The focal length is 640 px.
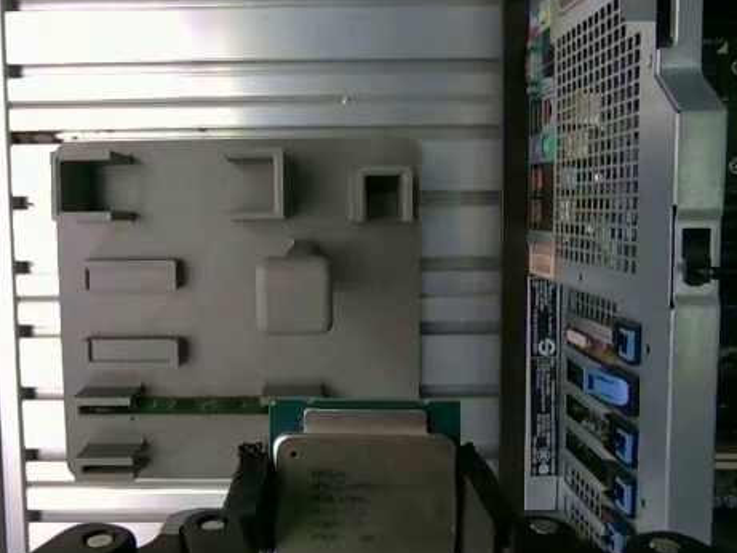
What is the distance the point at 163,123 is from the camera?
0.368 metres

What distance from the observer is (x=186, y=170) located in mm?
366

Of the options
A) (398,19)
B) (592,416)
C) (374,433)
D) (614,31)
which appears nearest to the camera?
(374,433)

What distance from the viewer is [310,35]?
36.7 cm

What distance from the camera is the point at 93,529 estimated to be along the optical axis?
0.345 feet

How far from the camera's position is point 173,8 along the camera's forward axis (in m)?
0.361

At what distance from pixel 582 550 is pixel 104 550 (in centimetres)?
8.1

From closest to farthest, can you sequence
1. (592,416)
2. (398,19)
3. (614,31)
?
(614,31) → (592,416) → (398,19)

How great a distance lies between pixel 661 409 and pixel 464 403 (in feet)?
0.565

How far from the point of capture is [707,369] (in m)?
0.228

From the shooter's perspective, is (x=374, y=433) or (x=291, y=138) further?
(x=291, y=138)

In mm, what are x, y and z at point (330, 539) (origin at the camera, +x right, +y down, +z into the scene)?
(-9, 62, 151)

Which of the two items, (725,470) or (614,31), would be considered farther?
(725,470)

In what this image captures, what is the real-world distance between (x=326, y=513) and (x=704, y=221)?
0.527ft

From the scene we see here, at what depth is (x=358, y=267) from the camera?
1.247ft

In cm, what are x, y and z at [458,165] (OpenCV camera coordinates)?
(5.3, -6.7, 38.1)

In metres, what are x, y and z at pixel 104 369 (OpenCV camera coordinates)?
(-0.157, 0.056, 0.367)

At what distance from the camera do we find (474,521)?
0.461 ft

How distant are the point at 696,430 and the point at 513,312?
6.04 inches

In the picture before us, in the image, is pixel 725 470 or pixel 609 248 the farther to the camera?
pixel 725 470

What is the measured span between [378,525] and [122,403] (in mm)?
248

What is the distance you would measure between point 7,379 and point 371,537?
1.050ft

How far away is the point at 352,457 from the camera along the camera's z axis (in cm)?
15.0
